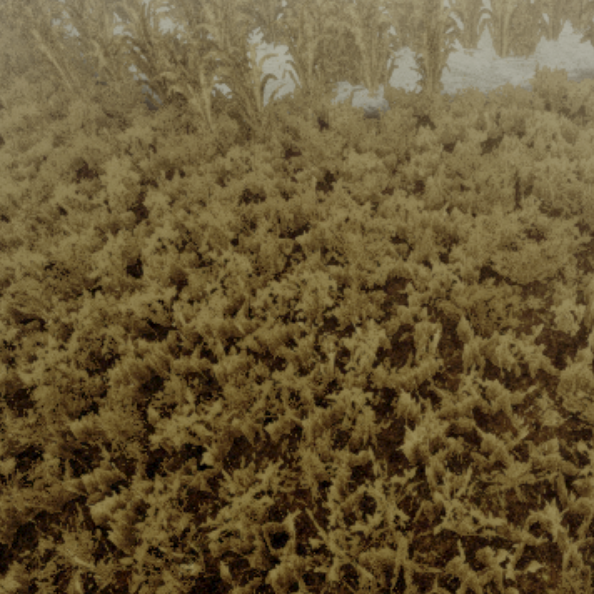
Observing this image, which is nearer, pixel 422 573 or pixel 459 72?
pixel 422 573

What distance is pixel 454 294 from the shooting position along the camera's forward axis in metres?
5.70

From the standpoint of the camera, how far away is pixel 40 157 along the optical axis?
8903mm

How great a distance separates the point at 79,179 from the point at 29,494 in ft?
16.9

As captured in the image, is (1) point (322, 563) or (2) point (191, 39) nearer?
(1) point (322, 563)

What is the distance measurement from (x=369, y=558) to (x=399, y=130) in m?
5.13

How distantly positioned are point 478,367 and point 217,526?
2729 millimetres

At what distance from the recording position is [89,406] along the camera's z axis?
20.2ft

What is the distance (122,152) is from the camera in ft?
27.6

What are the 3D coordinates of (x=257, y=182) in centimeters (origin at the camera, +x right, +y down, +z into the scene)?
(-52, -164, 748)

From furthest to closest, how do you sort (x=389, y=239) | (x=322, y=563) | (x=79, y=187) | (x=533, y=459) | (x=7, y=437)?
(x=79, y=187), (x=389, y=239), (x=7, y=437), (x=533, y=459), (x=322, y=563)

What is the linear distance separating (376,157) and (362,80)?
1.93 meters

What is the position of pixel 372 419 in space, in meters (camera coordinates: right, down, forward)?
(0.69, 1.02, 4.82)

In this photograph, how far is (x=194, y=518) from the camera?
5.22 meters

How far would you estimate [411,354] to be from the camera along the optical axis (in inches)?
211

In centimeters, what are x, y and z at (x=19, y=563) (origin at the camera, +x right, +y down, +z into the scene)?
(-230, 218, 537)

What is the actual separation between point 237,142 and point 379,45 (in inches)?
112

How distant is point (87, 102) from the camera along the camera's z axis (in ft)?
31.5

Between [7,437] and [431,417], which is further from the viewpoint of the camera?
[7,437]

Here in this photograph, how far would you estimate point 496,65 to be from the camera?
887 centimetres

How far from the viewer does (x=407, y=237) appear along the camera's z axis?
6.60 metres

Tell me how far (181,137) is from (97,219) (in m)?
1.61

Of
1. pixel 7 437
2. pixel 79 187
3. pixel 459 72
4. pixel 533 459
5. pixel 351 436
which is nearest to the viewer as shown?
pixel 533 459
